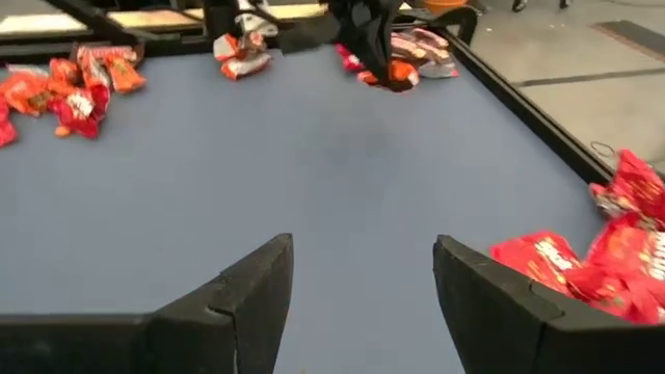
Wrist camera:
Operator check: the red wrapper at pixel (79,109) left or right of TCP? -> Left
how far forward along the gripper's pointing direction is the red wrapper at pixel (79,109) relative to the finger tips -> Around 27.8 centimetres
